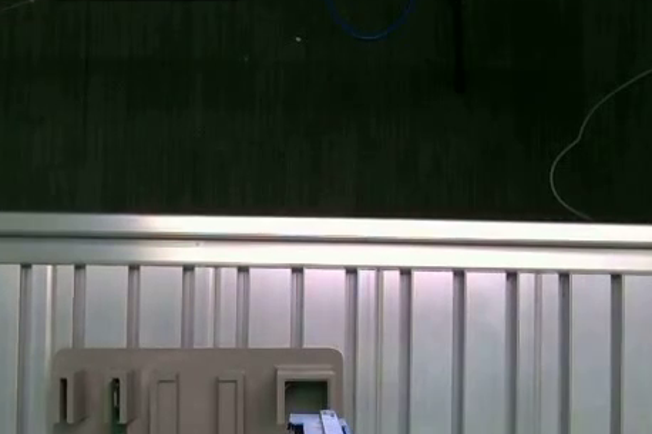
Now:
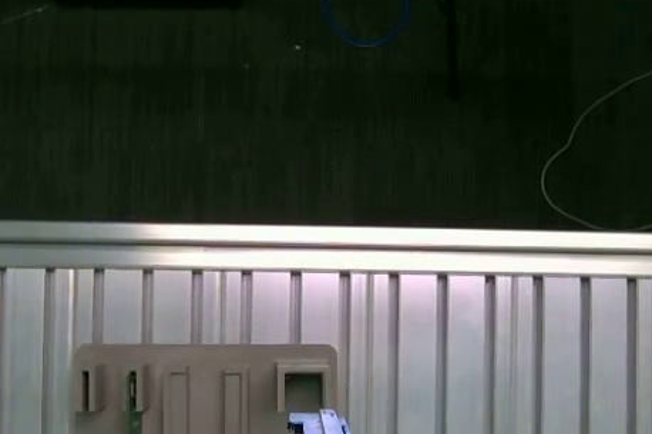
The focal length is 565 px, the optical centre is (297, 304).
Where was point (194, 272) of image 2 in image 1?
[185, 268]
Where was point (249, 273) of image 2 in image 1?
[246, 270]
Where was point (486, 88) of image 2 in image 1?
[493, 82]
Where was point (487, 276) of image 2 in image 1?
[508, 273]
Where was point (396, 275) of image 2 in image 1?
[408, 272]
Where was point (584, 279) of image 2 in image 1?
[615, 276]
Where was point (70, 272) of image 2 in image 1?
[48, 268]
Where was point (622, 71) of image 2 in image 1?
[634, 65]
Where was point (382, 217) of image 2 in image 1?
[385, 214]
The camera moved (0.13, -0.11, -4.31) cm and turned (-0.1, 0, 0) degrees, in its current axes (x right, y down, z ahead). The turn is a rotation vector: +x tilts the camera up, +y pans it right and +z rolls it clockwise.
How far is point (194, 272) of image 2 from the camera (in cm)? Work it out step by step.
Match in image 1: (185, 268)
Lens distortion: small
Without the rotation = (185, 268) rotated by (0.1, 0, 0) degrees = (185, 267)
Shift in x = 185 - 194 = -9 px, too small to triangulate
Depth: about 45.3 cm
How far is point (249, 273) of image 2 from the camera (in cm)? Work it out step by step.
Match in image 1: (246, 270)
Lens distortion: small
Without the rotation = (246, 270) rotated by (0.1, 0, 0) degrees = (246, 269)
Shift in y = 269 - 273 = -4 px, too small to triangulate
Depth: about 45.4 cm
